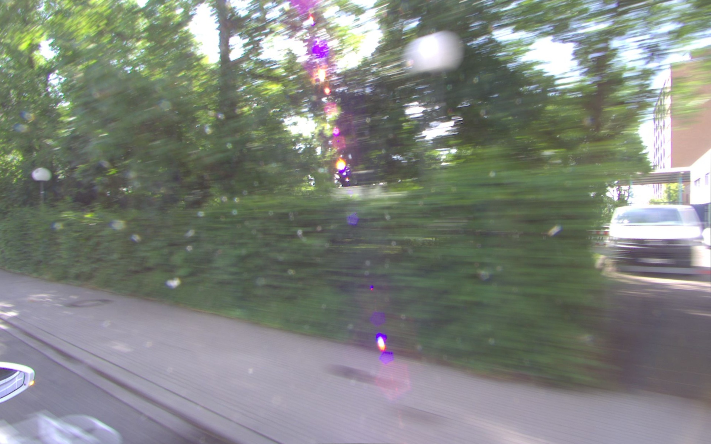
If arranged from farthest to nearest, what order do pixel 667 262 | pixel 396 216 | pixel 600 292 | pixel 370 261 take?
1. pixel 667 262
2. pixel 370 261
3. pixel 396 216
4. pixel 600 292

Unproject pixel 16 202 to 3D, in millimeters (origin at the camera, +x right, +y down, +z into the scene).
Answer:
(-14544, -1093, 15574)

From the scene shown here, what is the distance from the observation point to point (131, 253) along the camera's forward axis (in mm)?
8525

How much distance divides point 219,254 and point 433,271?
419cm

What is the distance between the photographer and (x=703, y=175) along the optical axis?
3596 centimetres

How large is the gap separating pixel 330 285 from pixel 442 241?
1.79 meters

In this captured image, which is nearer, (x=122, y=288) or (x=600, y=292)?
(x=600, y=292)

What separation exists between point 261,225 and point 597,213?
4377 millimetres

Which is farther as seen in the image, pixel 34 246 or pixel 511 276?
pixel 34 246

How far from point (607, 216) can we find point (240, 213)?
499cm

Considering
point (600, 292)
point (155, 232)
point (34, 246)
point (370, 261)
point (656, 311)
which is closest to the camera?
point (600, 292)

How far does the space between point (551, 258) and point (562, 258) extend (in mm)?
174

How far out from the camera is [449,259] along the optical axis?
13.0 ft

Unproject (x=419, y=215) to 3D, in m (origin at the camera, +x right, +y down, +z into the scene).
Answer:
(0.73, -0.15, 4.23)

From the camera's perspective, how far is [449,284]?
396 cm

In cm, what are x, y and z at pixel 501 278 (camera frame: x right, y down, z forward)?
(146, 48, 365)

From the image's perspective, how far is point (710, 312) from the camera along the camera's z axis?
5.70 meters

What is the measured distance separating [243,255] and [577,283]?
4.76 meters

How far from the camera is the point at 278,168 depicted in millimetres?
7771

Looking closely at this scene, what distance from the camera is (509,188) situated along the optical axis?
3.86m

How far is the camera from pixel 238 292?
6.36 meters

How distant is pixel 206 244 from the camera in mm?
6907

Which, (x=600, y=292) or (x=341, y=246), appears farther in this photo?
(x=341, y=246)
